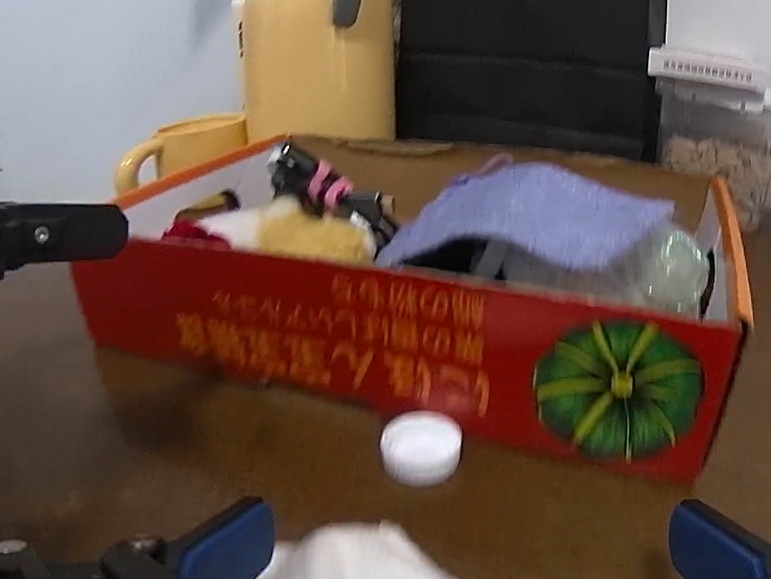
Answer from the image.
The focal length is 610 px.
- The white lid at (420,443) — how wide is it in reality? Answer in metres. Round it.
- 0.03 metres
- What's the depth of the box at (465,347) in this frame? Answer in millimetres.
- 218 millimetres
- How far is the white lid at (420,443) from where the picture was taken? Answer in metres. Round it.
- 0.22 metres
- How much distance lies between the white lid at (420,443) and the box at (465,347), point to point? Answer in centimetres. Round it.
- 4 centimetres
